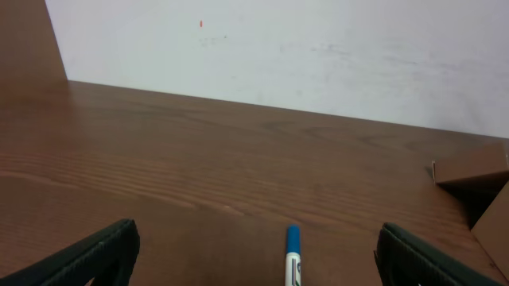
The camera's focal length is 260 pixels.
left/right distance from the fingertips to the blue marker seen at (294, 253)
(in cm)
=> 4.0 cm right
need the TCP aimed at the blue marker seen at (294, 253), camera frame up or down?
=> down
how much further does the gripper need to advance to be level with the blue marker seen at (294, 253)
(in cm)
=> roughly 11.5 cm
